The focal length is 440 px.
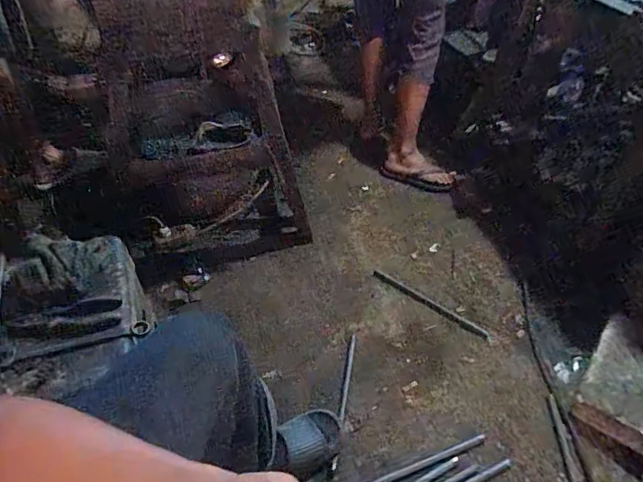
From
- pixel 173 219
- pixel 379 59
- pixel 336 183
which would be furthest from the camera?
pixel 379 59

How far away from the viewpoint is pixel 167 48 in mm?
1034

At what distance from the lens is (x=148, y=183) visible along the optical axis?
4.280 ft

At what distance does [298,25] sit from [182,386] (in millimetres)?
2162

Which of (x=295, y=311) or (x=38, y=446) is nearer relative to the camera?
(x=38, y=446)

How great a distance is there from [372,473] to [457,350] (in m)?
0.390

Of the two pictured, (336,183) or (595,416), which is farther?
(336,183)

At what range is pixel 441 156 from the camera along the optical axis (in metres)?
1.594

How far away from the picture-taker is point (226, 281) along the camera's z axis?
1209 millimetres

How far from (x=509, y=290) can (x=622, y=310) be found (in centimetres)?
25.9

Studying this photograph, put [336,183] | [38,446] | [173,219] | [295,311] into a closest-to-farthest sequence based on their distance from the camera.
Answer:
[38,446], [295,311], [173,219], [336,183]

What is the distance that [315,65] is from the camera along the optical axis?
2.304 meters

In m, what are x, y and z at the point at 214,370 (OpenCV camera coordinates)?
(-0.166, 0.199, 0.669)

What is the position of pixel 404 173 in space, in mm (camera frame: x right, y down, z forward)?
(289, -239, 1587)

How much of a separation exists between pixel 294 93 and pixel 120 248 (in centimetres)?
151.4

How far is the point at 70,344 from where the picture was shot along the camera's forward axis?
65.0cm

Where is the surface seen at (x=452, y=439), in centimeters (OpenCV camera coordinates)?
(28.0, 42.9, 96.2)

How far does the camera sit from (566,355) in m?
1.126

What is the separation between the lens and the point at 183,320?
67.9cm

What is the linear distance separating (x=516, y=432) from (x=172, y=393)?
2.491 ft

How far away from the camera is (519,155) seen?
1431 mm

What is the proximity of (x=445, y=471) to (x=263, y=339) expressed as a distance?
0.495 metres
